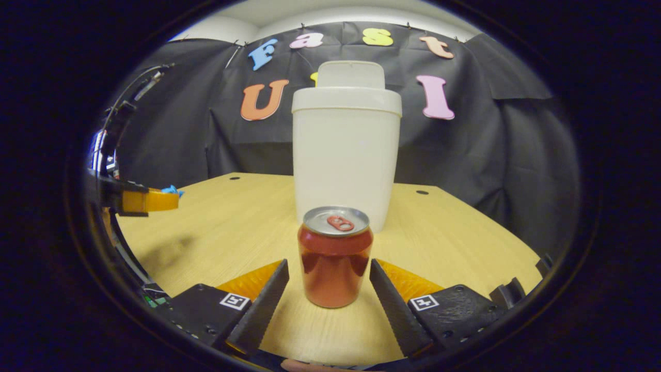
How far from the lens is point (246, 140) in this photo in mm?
819

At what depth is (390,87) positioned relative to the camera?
0.621m

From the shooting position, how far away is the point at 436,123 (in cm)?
60.1

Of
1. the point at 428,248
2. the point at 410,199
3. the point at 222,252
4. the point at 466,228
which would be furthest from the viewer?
the point at 410,199

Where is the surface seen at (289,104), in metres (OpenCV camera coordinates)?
(-0.224, -0.524, 0.746)

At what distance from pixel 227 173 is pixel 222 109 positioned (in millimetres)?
503

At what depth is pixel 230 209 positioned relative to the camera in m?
0.386

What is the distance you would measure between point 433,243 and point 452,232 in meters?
0.081

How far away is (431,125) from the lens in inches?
24.11

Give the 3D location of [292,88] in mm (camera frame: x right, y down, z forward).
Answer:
(-218, -643, 725)

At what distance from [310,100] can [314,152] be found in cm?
10.5

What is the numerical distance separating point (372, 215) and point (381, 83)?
1.329 ft

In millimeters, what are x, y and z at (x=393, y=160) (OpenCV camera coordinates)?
(106, -59, 268)

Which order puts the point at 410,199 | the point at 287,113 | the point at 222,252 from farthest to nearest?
the point at 287,113
the point at 410,199
the point at 222,252

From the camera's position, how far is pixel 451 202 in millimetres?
487

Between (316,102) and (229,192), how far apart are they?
1.616 ft

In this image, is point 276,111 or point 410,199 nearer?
point 410,199

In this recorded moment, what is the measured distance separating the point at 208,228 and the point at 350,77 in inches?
22.45

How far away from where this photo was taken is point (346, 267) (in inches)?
4.47

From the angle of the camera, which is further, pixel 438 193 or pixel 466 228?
pixel 438 193

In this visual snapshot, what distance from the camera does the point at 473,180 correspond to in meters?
0.619

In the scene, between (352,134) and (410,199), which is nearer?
(352,134)

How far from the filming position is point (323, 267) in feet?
0.374
